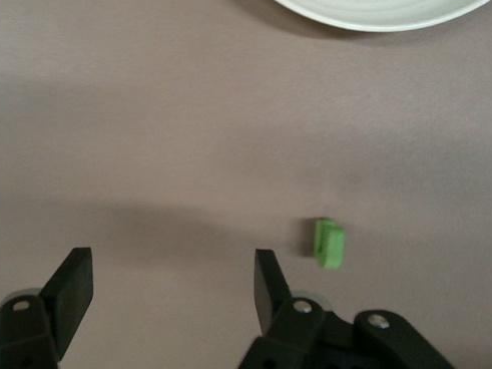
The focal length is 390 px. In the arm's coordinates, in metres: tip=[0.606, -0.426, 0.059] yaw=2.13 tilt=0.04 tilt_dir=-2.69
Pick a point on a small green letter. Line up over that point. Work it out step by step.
Small green letter: at (330, 242)
Where the gripper would land: (178, 234)
Error right in the image ≈ 0.082 m
Error up in the image ≈ -0.001 m
Image right, in the arm's axes = (cos(yaw), sin(yaw)) = (cos(2.13), sin(2.13)) = (-0.531, 0.848)
Image up, in the arm's axes = (-sin(yaw), cos(yaw)) = (-0.848, -0.531)
Move = error right · image right + error up · image up = 0.082 · (-0.531, 0.848) + (-0.001) · (-0.848, -0.531) = (-0.043, 0.070) m
New position = tip + move = (0.606, -0.426) + (-0.043, 0.070) = (0.563, -0.356) m
Length of the move = √((-0.043)² + 0.070²) = 0.082 m
Lined up to begin with (within 0.02 m)? 0.082 ≥ 0.02, so no
